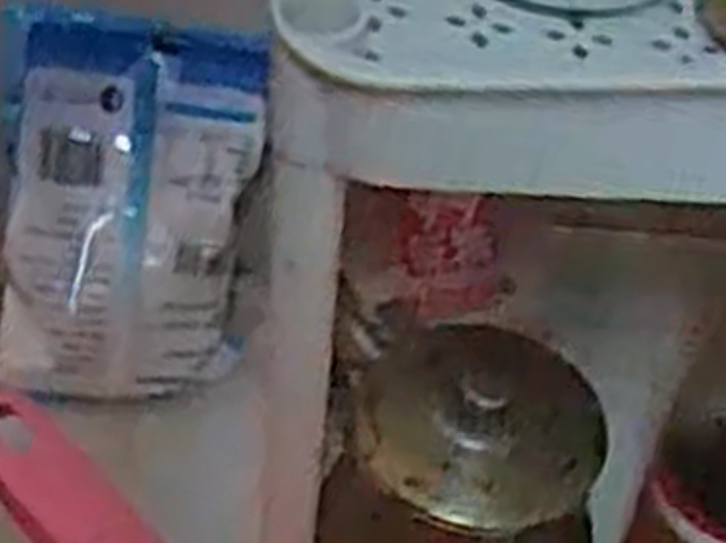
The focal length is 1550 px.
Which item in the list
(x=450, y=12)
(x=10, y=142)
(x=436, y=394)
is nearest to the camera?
(x=450, y=12)

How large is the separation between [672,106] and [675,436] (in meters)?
0.216

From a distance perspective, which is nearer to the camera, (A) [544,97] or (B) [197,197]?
(A) [544,97]

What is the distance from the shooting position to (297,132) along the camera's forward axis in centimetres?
35.4

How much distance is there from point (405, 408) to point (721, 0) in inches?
6.93

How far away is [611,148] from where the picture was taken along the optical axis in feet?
1.144

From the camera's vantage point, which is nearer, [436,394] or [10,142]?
[436,394]

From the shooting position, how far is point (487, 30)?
41.2 centimetres

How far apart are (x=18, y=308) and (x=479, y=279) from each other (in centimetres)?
19.2

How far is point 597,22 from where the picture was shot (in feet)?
1.372

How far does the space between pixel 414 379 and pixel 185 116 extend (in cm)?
16.1

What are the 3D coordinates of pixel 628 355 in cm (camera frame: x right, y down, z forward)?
(11.4, 3.6, 68.1)

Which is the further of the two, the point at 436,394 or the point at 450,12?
the point at 436,394

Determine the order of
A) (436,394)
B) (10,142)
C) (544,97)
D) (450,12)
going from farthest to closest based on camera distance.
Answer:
1. (10,142)
2. (436,394)
3. (450,12)
4. (544,97)

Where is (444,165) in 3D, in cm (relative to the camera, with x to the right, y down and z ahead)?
(1.9, -2.4, 35.6)

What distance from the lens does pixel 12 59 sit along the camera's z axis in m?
0.592

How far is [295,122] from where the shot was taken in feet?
1.153

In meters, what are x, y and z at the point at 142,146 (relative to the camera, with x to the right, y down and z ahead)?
(-0.087, -0.050, 0.608)

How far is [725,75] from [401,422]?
0.681 ft

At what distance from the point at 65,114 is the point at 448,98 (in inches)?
12.12

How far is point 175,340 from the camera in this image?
24.59 inches

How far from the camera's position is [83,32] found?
0.593 m

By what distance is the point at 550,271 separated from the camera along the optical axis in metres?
0.664
